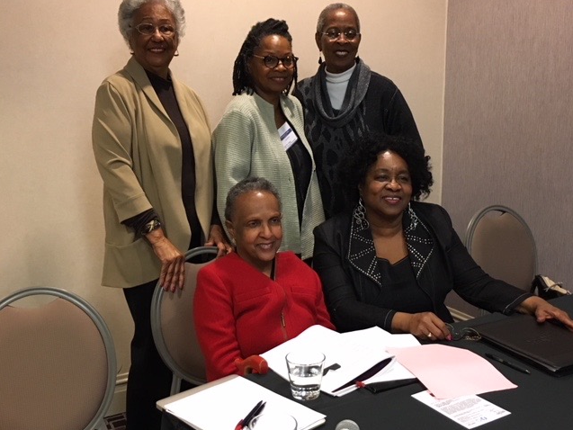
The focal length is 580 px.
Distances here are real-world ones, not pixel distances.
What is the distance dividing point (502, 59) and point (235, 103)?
1750 mm

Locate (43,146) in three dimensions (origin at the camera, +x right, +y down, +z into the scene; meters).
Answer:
(-1.05, -0.30, 2.50)

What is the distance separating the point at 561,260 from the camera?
2.94m

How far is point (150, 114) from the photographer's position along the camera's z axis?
2.01 metres

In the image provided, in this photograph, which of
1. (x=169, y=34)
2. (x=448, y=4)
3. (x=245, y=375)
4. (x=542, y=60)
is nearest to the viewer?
(x=245, y=375)

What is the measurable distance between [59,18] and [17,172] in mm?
674

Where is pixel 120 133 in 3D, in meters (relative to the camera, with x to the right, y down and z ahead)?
(-0.56, -0.27, 1.95)

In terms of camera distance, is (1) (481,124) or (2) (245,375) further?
(1) (481,124)

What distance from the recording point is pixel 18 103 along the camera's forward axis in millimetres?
2419

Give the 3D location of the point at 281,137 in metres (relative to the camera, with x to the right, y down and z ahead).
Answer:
(-0.02, -0.30, 2.23)

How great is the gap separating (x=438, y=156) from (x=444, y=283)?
1747 mm

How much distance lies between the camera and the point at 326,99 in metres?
2.40

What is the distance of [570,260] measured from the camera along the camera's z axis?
289 cm

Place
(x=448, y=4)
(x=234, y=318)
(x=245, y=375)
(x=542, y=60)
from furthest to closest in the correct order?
(x=448, y=4) → (x=542, y=60) → (x=234, y=318) → (x=245, y=375)

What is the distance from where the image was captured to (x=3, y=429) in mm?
1534

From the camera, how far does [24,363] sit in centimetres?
159

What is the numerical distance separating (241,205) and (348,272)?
470mm

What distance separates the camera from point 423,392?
1.30 metres

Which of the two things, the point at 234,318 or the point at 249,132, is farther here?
the point at 249,132

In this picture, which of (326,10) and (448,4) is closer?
(326,10)

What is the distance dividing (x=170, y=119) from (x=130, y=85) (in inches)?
6.9

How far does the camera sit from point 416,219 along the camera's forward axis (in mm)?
2113

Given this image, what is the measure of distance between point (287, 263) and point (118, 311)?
4.15ft
